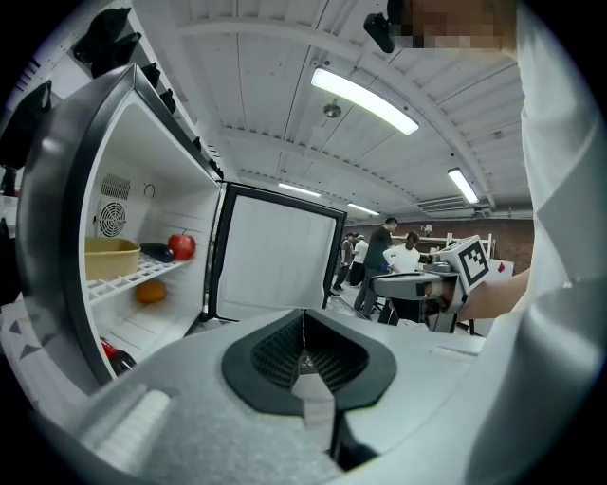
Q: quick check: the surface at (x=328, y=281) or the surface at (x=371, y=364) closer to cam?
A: surface at (x=371, y=364)
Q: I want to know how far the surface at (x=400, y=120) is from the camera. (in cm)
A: 110.8
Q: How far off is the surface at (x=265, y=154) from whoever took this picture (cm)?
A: 324.3
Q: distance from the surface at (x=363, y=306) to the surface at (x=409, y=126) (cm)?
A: 267.5
